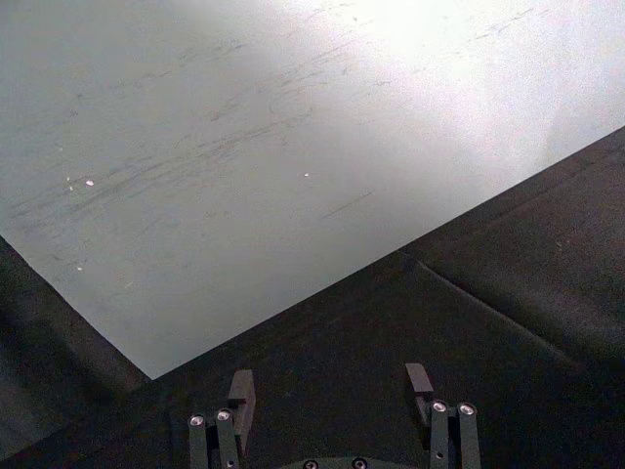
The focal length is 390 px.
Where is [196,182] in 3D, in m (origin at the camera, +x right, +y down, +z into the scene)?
(-0.193, -0.077, 0.634)

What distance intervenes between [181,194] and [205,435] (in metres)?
0.541

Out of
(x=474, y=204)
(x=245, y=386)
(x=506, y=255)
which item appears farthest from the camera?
(x=474, y=204)

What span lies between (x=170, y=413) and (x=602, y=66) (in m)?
1.059

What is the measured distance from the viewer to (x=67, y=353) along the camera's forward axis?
535 millimetres

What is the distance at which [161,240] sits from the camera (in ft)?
2.112

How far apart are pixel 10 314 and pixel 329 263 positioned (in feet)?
1.661

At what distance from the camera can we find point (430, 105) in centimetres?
73.2

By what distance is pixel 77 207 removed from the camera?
58.8 centimetres

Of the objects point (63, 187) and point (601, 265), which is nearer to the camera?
point (601, 265)

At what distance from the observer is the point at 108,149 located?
579 millimetres

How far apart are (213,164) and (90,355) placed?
33.9 centimetres

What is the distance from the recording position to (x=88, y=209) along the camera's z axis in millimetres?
594

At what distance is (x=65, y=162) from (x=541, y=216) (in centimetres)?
63.3

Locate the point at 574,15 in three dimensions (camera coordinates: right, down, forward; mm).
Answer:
(533, -437, 779)

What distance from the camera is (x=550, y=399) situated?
0.243 meters

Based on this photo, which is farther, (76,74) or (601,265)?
(76,74)

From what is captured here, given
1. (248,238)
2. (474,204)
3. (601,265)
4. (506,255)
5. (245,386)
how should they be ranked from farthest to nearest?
1. (474,204)
2. (248,238)
3. (506,255)
4. (601,265)
5. (245,386)

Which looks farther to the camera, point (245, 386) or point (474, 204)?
point (474, 204)

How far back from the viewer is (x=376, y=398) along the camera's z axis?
28.9cm

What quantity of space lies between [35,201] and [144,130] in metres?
0.191

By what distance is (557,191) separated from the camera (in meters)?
0.421

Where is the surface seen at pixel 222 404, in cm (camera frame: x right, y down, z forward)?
(-8.2, 15.6, 34.0)
